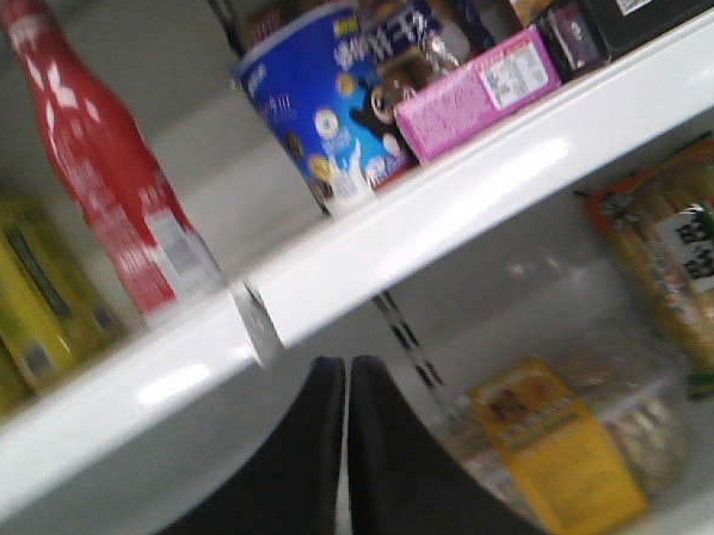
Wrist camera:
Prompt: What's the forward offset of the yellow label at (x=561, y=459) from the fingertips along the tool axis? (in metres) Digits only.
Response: 0.232

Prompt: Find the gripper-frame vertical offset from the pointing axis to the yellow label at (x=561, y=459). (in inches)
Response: 8.4 down

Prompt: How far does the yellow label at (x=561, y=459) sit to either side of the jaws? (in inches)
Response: 6.0 to the right

